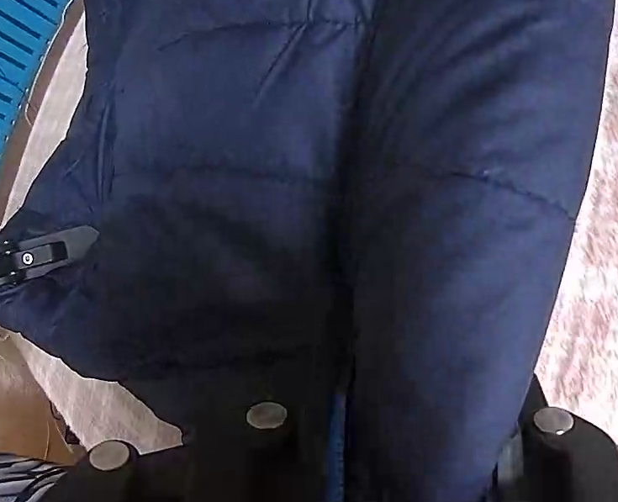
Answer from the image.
Q1. What's the z-distance of pixel (285, 98) from the camera, in centimetres? Tell me briefly.
A1. The camera sees pixel (285, 98) at a depth of 16.4 centimetres.

Q2. What's the z-distance of pixel (604, 248) from the camera, in centimetres? Tell me briefly.
A2. The camera sees pixel (604, 248) at a depth of 15.7 centimetres.

Q3. What's the z-distance of pixel (454, 430) from the camera, in centimetres? Tell me briefly.
A3. The camera sees pixel (454, 430) at a depth of 8.5 centimetres.

Q4. What's the z-distance of pixel (534, 88) from the camera, in centimetres? Tell me briefly.
A4. The camera sees pixel (534, 88) at a depth of 10.1 centimetres.

Q5. What's the z-distance of pixel (467, 179) from the camera, in centimetres? Tell me briefly.
A5. The camera sees pixel (467, 179) at a depth of 10.0 centimetres.

Q6. What's the z-distance of pixel (381, 495) from the camera, in centimetres? Tell me briefly.
A6. The camera sees pixel (381, 495) at a depth of 9.3 centimetres.

